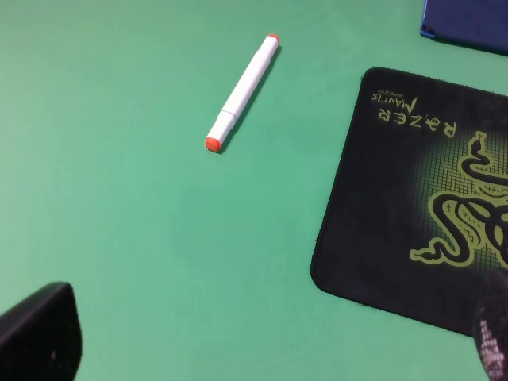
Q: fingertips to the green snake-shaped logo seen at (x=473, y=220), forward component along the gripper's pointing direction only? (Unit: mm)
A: 255 mm along the approach axis.
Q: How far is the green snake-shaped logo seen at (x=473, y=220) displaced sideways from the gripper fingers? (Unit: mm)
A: 175 mm to the right, more or less.
